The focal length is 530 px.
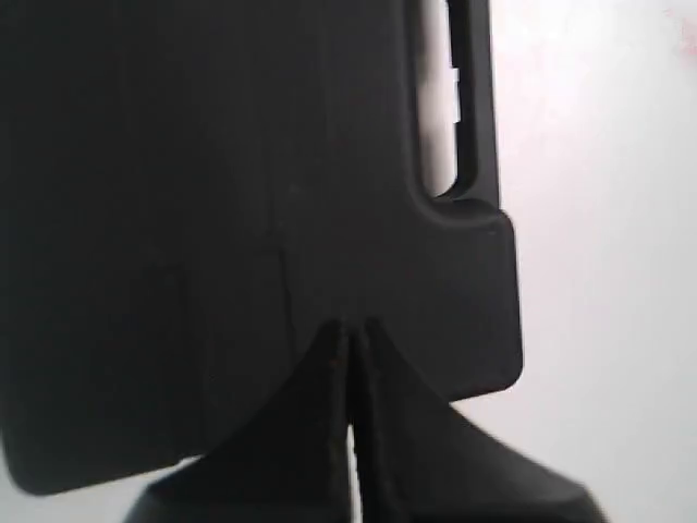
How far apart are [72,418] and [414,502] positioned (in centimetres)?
18.8

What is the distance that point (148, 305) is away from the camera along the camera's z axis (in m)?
0.198

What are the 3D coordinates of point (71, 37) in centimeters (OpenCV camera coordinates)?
(-9.4, -6.8, 18.4)

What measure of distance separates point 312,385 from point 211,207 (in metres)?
0.125

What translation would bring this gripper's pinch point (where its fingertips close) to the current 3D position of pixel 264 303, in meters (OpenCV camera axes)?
(-0.033, -0.007, 0.086)

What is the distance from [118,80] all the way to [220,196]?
53 millimetres

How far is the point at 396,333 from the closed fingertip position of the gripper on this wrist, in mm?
99

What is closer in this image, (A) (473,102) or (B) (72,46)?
(B) (72,46)

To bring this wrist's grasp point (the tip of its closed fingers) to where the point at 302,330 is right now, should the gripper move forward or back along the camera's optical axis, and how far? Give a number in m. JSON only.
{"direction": "forward", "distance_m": 0.089}

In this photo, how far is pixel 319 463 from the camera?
63 mm

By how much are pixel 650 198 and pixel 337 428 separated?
29.1cm

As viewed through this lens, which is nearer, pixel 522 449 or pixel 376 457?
pixel 376 457

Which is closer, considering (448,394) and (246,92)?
(246,92)

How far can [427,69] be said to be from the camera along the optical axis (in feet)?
0.877

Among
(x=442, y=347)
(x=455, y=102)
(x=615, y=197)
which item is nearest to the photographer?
(x=442, y=347)

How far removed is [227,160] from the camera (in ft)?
0.647

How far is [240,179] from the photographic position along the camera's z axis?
0.652 feet

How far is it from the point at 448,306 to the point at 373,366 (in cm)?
13.3

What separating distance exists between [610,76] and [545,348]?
0.152 metres

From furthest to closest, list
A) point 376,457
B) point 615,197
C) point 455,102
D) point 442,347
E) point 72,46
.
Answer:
1. point 615,197
2. point 455,102
3. point 442,347
4. point 72,46
5. point 376,457

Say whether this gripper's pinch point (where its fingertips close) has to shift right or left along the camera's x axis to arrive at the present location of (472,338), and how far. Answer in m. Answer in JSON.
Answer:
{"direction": "right", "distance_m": 0.051}

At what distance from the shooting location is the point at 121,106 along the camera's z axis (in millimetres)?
189

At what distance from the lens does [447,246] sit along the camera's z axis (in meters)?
0.217

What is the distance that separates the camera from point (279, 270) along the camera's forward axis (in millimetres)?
205

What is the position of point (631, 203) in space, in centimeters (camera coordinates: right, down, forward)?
(15.8, -1.9, 30.1)

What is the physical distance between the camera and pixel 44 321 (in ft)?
0.636

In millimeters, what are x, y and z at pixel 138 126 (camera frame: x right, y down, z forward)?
(-74, -39, 191)
